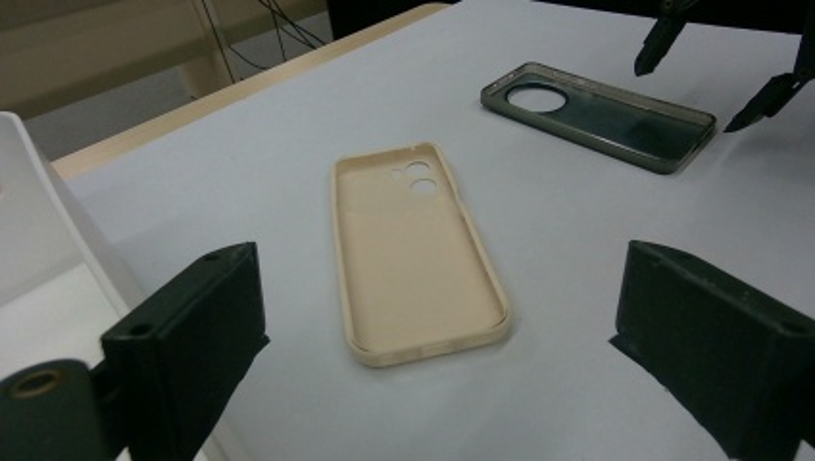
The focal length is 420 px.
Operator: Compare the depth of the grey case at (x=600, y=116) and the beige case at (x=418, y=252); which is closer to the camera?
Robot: the beige case
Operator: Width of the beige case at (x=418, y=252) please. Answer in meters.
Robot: ~0.083 meters
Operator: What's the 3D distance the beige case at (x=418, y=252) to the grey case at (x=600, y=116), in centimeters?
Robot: ~20.2 centimeters
